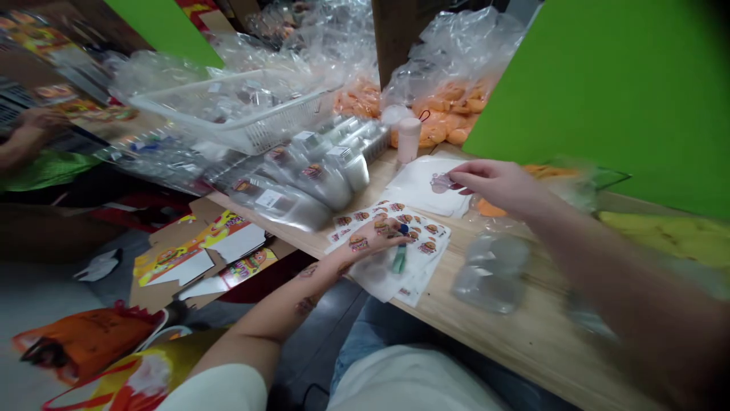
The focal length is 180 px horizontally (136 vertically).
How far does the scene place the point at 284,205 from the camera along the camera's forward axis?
0.326 metres

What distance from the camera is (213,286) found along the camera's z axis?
0.509 m

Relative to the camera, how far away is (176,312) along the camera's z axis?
110.2 cm

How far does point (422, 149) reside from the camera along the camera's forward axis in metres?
0.582

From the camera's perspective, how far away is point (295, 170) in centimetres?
39.5

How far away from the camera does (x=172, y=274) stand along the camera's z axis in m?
0.527

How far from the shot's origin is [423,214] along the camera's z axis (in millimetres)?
453

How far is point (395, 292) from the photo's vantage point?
355 millimetres

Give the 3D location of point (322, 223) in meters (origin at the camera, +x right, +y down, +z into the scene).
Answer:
(-0.117, 0.066, 0.453)

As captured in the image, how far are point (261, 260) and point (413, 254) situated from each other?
452 millimetres

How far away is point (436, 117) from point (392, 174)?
10.43 inches

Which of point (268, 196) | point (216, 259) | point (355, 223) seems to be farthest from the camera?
point (216, 259)

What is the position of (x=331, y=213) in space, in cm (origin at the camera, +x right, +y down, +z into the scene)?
(-9.6, 3.2, 45.7)

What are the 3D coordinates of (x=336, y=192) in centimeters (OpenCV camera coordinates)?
(-7.7, -3.6, 42.4)

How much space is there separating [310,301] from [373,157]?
49.8cm

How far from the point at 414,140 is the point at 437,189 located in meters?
0.307

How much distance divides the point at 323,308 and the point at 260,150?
1.067m

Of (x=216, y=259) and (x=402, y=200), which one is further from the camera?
(x=216, y=259)

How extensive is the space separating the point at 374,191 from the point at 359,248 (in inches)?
10.50

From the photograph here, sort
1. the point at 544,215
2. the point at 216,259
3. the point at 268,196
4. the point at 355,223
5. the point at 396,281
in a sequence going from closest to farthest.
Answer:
the point at 544,215 → the point at 268,196 → the point at 396,281 → the point at 355,223 → the point at 216,259

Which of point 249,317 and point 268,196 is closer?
point 249,317

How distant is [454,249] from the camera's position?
0.396 metres

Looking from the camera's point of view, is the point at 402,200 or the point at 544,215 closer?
the point at 544,215
